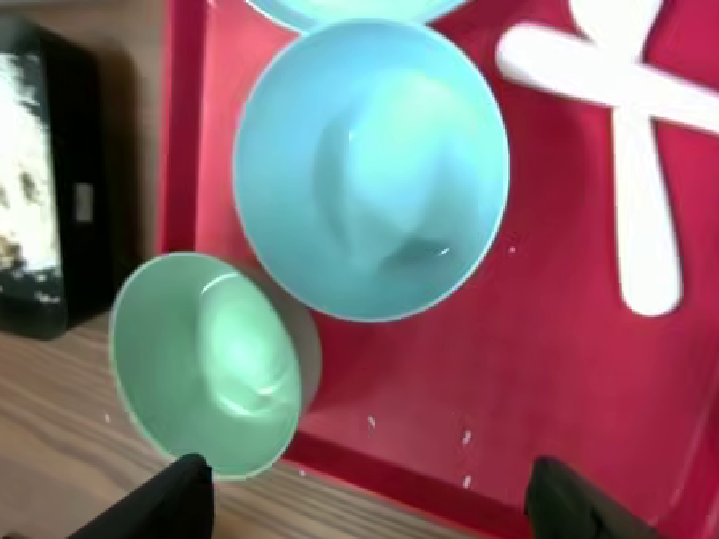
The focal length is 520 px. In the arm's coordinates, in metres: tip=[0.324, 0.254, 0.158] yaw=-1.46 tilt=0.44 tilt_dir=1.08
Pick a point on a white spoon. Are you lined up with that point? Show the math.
White spoon: at (645, 209)
Going straight down, the gripper lands at: (496, 303)
Offset right in the image ≈ 0.057 m
Offset up in the image ≈ 0.045 m
Image right, in the arm's axes = (cos(yaw), sin(yaw)) = (cos(-1.46), sin(-1.46)) = (0.111, -0.994)
Image up, in the arm's axes = (-sin(yaw), cos(yaw)) = (0.994, 0.111)
Move = offset right × image right + offset up × image up = 0.057 × (0.111, -0.994) + 0.045 × (0.994, 0.111) = (0.051, -0.052) m
Goal = tip + move = (0.324, 0.254) + (0.051, -0.052) = (0.375, 0.202) m
Length of the move = √(0.051² + (-0.052)²) = 0.073 m
Lined up (within 0.02 m)? 0.073 ≥ 0.02, so no
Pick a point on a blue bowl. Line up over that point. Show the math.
Blue bowl: at (372, 163)
Going straight down, the gripper lands at: (496, 303)
Offset right in the image ≈ -0.061 m
Offset up in the image ≈ 0.064 m
Image right, in the arm's axes = (cos(yaw), sin(yaw)) = (cos(-1.46), sin(-1.46)) = (0.111, -0.994)
Image up, in the arm's axes = (-sin(yaw), cos(yaw)) = (0.994, 0.111)
Move = offset right × image right + offset up × image up = -0.061 × (0.111, -0.994) + 0.064 × (0.994, 0.111) = (0.057, 0.068) m
Goal = tip + move = (0.324, 0.254) + (0.057, 0.068) = (0.381, 0.322) m
Length of the move = √(0.057² + 0.068²) = 0.089 m
Already lined up (within 0.02 m)? 0.089 ≥ 0.02, so no
